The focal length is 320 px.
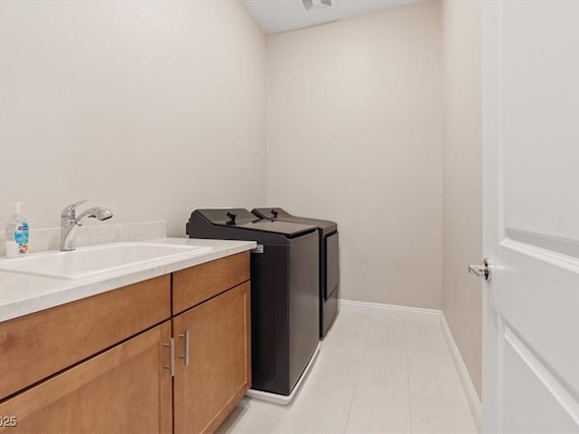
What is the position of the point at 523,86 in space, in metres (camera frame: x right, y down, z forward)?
(0.49, -0.27, 0.67)

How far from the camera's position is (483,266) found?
2.96 feet

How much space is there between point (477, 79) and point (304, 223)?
146 cm

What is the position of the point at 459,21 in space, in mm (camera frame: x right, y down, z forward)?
(1057, -1216, 1991)

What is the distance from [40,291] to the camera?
69cm

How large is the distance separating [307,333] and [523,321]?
1462 mm

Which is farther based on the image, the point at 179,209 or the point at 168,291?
the point at 179,209

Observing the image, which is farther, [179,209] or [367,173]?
[367,173]

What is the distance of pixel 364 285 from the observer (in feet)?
10.1

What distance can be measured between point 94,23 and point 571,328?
2.02 metres

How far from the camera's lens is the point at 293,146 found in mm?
3284

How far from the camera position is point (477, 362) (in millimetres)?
1571

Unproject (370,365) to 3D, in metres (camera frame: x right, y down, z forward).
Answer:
(0.54, 0.99, 2.12)

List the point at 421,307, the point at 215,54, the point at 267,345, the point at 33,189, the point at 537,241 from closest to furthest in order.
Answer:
the point at 537,241
the point at 33,189
the point at 267,345
the point at 215,54
the point at 421,307

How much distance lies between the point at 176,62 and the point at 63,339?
186 cm

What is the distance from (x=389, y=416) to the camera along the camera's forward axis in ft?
5.26

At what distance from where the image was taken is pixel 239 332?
59.5 inches

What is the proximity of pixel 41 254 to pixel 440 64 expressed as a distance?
3.14 meters

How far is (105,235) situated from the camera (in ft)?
5.06

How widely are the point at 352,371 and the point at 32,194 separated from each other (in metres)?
1.96

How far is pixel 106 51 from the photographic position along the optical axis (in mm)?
1561

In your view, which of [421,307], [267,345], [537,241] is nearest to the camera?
[537,241]

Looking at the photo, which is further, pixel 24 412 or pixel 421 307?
pixel 421 307
